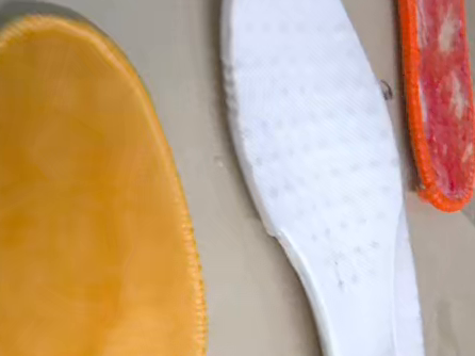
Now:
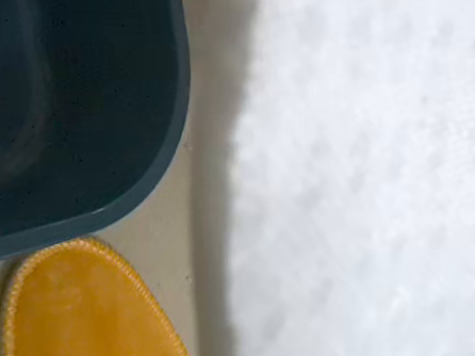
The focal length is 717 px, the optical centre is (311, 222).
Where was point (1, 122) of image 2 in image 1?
out of view
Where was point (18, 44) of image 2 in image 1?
out of view
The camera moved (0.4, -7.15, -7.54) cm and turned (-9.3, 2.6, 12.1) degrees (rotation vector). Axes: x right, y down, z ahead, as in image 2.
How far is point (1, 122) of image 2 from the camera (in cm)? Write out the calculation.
In image 1: out of view, so can't triangulate
Estimated depth: about 24.1 cm
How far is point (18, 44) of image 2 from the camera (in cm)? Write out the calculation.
In image 1: out of view, so can't triangulate
Estimated depth: about 24.7 cm
